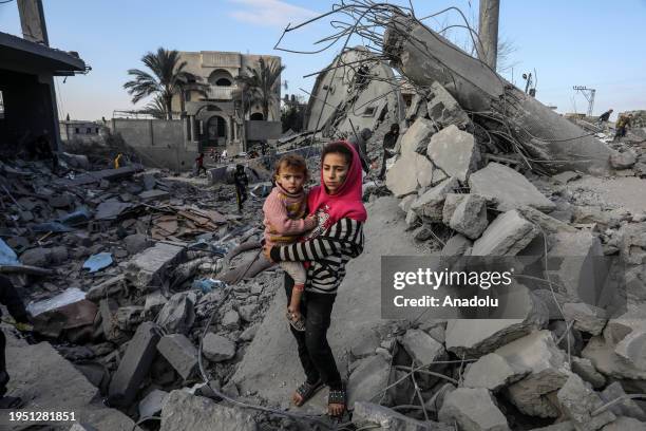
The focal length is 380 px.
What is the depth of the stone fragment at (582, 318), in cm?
233.2
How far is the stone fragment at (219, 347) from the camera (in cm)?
323.8
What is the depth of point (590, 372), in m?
2.072
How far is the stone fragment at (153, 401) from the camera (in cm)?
294.5
